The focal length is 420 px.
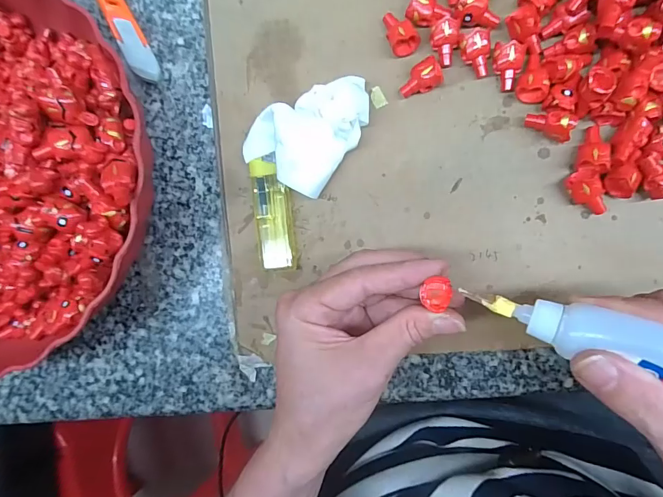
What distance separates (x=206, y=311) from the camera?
28.4 cm

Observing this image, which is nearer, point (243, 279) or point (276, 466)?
point (276, 466)

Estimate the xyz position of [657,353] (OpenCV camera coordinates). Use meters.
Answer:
(0.121, 0.039, 0.149)

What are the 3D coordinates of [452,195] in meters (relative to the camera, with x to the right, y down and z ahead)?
(0.073, -0.032, 0.247)

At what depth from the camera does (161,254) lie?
290 millimetres

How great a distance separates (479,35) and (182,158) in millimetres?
200

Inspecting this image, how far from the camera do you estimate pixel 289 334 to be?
0.21 metres

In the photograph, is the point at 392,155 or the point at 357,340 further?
the point at 392,155

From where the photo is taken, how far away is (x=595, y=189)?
21.9cm

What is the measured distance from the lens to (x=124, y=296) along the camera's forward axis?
0.968 feet

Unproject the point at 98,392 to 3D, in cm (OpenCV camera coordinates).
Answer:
(-16.1, 10.0, 30.0)

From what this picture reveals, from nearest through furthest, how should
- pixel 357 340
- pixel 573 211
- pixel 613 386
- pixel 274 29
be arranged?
pixel 613 386 → pixel 357 340 → pixel 573 211 → pixel 274 29

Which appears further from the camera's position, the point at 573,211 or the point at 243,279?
the point at 243,279

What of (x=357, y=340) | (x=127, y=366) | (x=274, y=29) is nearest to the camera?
(x=357, y=340)

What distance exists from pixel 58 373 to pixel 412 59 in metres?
0.32

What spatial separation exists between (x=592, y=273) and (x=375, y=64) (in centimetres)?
17.8

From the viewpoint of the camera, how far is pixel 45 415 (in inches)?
12.15

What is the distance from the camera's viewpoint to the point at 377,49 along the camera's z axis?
0.832 ft

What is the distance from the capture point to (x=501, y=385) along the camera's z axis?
248 millimetres

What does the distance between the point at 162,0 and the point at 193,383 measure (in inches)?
10.19

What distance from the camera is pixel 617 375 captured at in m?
0.15

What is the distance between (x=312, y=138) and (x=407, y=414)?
253 millimetres

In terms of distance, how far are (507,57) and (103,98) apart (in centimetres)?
23.2
